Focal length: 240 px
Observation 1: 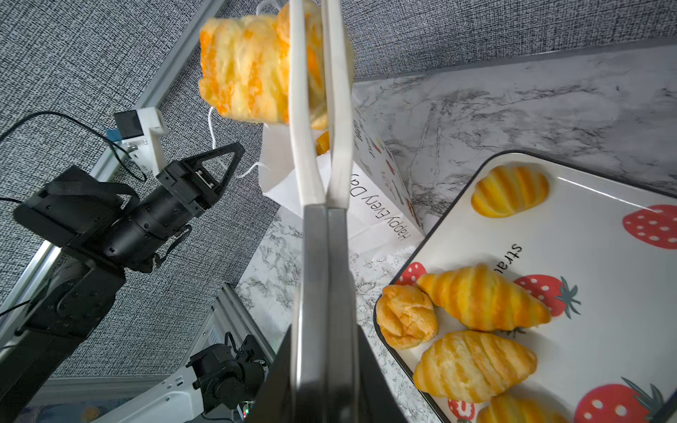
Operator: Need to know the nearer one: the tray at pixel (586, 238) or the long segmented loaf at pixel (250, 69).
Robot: Between the tray at pixel (586, 238) and the long segmented loaf at pixel (250, 69), the one more in the foreground is the long segmented loaf.
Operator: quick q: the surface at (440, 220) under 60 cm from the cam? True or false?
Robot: true
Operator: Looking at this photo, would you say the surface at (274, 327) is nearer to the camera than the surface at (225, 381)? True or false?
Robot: false
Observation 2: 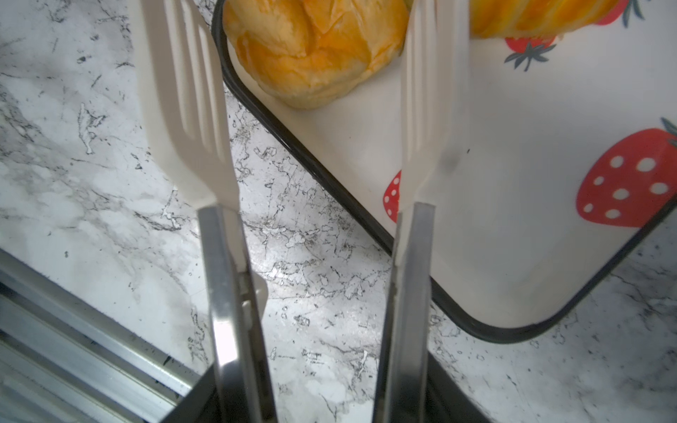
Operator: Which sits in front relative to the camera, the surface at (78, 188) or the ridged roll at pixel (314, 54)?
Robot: Weighing the surface at (78, 188) against the ridged roll at pixel (314, 54) for camera distance, the nearer is the ridged roll at pixel (314, 54).
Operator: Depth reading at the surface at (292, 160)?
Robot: The distance between the lens and the surface at (292, 160) is 15.8 cm.
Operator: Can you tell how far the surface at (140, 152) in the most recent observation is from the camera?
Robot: The surface at (140, 152) in the most recent observation appears at a camera distance of 16.1 cm.
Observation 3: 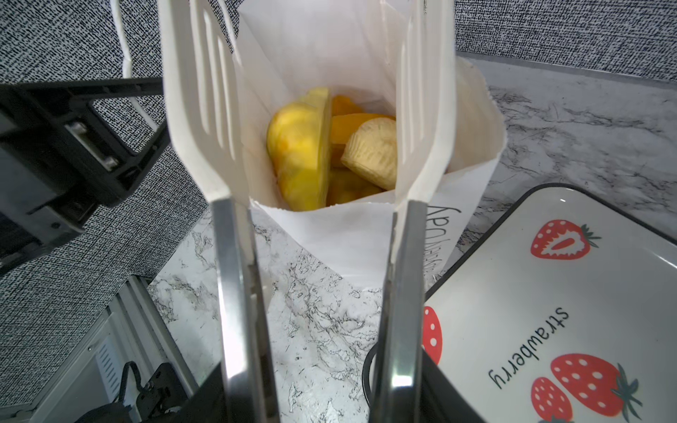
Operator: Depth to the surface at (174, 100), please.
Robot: From the viewpoint of this photo, the surface at (174, 100) is 6.3 cm away.
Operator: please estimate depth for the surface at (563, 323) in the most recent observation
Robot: The distance from the camera to the surface at (563, 323) in the most recent observation is 25.8 cm.
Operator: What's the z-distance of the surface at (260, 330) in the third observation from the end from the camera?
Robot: The distance between the lens and the surface at (260, 330) in the third observation from the end is 56.8 cm.
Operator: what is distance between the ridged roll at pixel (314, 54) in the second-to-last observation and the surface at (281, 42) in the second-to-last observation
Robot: The vector from the ridged roll at pixel (314, 54) in the second-to-last observation to the surface at (281, 42) in the second-to-last observation has a length of 1.6 cm.
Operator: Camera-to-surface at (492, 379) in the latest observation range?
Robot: The camera's distance to the surface at (492, 379) in the latest observation comes out to 25.9 cm.
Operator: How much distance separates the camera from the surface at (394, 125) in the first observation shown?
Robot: The surface at (394, 125) in the first observation shown is at a depth of 57.6 cm.
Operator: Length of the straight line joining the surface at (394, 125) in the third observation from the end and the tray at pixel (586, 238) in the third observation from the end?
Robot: The distance of the surface at (394, 125) in the third observation from the end from the tray at pixel (586, 238) in the third observation from the end is about 39.3 cm.
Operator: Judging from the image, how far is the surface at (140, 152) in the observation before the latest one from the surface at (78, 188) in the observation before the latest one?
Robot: From the surface at (140, 152) in the observation before the latest one to the surface at (78, 188) in the observation before the latest one it is 5.1 cm.
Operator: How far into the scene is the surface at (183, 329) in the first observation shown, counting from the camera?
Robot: By my estimate, the surface at (183, 329) in the first observation shown is 69.6 cm from the camera.
